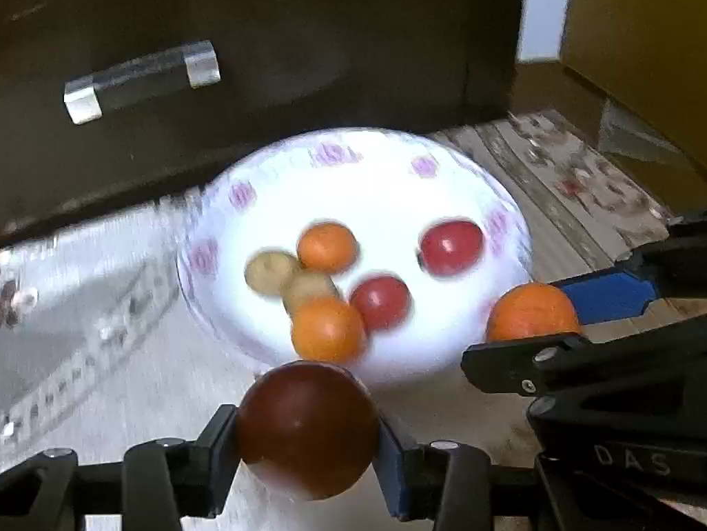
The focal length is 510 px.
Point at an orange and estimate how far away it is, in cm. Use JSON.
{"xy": [326, 332], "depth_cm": 21.4}
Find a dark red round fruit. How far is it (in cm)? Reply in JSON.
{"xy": [453, 245], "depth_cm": 24.6}
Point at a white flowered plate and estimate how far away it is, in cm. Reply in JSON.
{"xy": [384, 183], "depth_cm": 30.5}
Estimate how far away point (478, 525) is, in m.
0.070
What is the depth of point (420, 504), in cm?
9.9
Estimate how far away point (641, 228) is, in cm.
27.9
